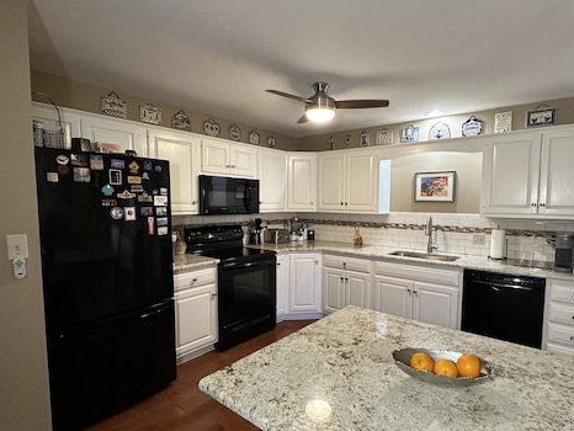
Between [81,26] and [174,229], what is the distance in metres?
1.93

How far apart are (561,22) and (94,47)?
108 inches

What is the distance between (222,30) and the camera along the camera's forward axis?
191 cm

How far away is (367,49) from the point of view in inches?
81.0

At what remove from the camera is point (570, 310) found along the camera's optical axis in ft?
7.53

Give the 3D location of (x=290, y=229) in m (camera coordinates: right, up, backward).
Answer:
(0.07, -0.21, -4.51)

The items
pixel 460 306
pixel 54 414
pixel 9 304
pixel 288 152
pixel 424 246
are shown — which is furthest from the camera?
pixel 288 152

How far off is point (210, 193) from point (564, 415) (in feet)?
10.2

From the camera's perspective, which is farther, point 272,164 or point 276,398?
point 272,164

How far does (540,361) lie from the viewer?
1132mm

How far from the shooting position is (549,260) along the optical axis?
9.32 ft

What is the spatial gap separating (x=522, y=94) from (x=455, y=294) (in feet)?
6.16

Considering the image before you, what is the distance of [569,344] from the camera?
2313mm

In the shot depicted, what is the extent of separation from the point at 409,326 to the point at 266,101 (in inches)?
96.4

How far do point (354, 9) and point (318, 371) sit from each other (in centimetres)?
171

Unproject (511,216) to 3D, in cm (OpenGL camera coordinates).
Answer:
(212, -1, -287)

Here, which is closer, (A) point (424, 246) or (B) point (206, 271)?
(B) point (206, 271)

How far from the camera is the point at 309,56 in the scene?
2.17 m

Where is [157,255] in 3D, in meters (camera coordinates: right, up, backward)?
(-0.94, -0.30, -2.43)

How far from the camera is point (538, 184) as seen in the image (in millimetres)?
2711

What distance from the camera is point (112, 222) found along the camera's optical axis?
217cm

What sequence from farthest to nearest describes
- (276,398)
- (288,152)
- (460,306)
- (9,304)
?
(288,152), (460,306), (9,304), (276,398)

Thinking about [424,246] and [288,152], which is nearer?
[424,246]
